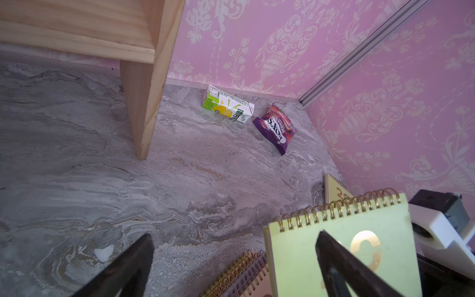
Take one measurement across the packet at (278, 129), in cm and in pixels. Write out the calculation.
Real size: about 11.2 cm
Edge pixels: (264, 114), (289, 141)
Apparent size = sqrt((289 - 264)^2 + (141 - 114)^2) = 37 px
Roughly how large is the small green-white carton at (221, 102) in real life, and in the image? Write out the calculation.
Real size: about 13.5 cm
Edge pixels: (204, 95), (251, 116)
Apparent size = sqrt((251 - 204)^2 + (116 - 95)^2) = 51 px
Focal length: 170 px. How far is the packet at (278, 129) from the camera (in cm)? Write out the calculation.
Depth = focal length * real size / apparent size = 170 * 11.2 / 37 = 51.5 cm
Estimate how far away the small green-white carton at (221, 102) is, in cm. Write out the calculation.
Depth = focal length * real size / apparent size = 170 * 13.5 / 51 = 45.0 cm
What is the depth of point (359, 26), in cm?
53.5
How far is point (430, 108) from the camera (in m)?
0.511
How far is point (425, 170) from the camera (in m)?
0.528
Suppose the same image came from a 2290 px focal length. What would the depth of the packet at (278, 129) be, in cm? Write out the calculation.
Depth = focal length * real size / apparent size = 2290 * 11.2 / 37 = 693.2 cm
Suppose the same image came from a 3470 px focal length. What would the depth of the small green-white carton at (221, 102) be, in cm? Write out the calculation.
Depth = focal length * real size / apparent size = 3470 * 13.5 / 51 = 918.5 cm
